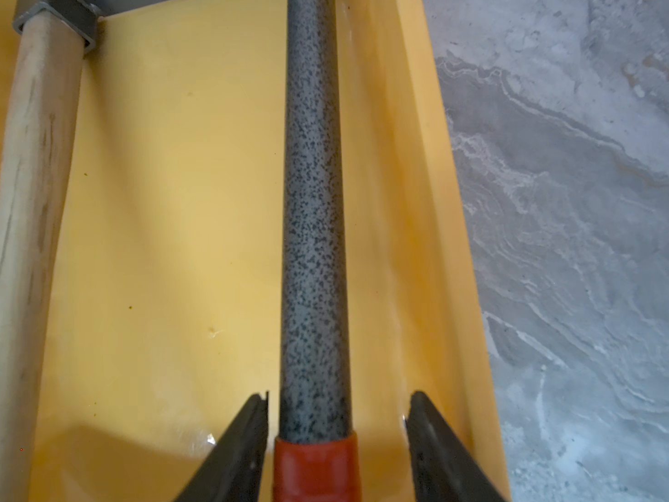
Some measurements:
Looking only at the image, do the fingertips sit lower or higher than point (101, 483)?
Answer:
higher
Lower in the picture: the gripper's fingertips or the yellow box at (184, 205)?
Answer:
the gripper's fingertips
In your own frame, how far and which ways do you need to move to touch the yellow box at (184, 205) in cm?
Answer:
8.7 cm left / 2.7 cm up / 9.6 cm forward
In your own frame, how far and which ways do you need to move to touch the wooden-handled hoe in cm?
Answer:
14.3 cm left / 3.8 cm up / 6.5 cm forward
